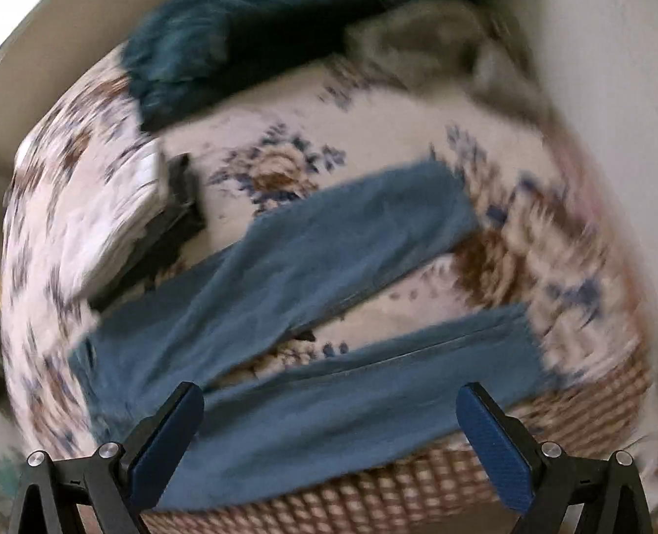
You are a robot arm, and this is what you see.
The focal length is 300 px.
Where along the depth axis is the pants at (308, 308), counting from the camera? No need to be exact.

0.35 m

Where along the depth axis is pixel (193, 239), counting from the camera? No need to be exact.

0.41 m

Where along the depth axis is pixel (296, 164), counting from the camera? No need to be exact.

0.41 m

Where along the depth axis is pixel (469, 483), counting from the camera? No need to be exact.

0.27 m

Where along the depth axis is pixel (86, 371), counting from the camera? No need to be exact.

0.39 m

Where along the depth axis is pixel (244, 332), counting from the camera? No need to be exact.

0.36 m

